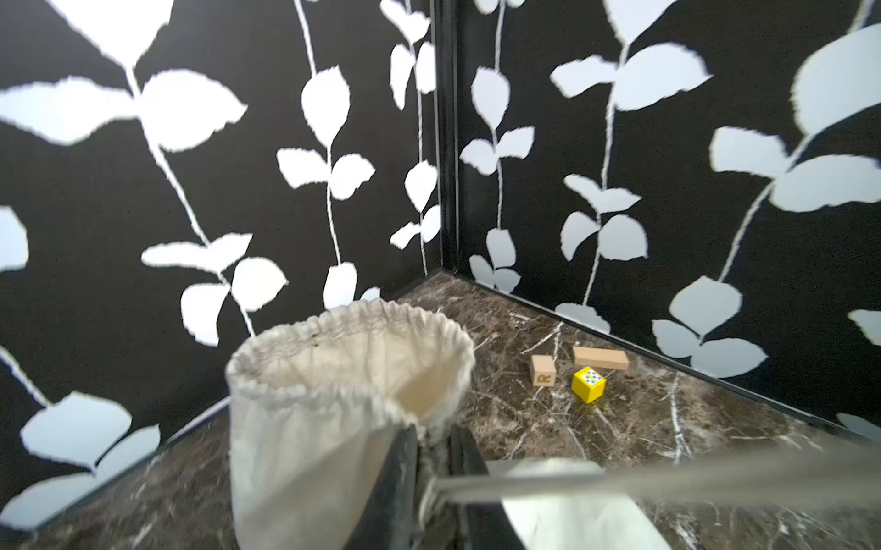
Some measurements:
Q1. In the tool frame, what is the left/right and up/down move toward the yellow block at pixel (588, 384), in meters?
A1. right by 0.212, down by 0.234

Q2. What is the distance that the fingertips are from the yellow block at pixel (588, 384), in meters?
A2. 0.399

